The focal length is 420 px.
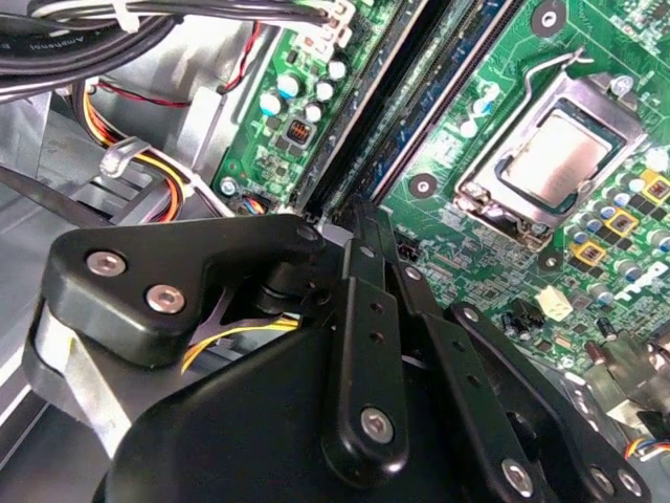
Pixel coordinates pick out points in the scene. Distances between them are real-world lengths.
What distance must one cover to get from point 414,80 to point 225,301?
0.108 m

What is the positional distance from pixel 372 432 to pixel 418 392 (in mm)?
26

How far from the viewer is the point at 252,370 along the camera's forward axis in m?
0.073

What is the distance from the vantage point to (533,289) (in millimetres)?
207

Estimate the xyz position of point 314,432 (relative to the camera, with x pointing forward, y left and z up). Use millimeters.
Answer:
(66, 3, -30)

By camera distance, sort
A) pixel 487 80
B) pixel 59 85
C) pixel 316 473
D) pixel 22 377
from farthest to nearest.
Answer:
pixel 487 80, pixel 22 377, pixel 59 85, pixel 316 473

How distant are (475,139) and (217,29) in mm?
113

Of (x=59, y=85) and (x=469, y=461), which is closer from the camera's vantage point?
(x=469, y=461)

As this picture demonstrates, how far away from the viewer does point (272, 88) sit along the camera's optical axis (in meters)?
0.160

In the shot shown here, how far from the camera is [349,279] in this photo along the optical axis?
10.2 cm

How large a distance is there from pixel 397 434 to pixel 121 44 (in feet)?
0.388

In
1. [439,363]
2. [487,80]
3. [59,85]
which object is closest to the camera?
[439,363]

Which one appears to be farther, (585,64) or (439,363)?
(585,64)

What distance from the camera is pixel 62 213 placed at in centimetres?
12.0

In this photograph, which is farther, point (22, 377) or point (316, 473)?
point (22, 377)

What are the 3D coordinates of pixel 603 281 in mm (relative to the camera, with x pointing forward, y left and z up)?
(203, -134, -16)

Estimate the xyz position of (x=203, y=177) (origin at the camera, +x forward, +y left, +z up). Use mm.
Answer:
(189, 59, 32)

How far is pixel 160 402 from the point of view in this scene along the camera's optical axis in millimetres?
62

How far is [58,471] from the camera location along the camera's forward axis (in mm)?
166

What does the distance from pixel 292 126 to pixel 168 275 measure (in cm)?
10.0

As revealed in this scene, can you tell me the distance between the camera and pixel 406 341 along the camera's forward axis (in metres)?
0.107

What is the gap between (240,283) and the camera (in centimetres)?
10.6

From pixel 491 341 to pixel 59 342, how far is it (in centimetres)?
10.1
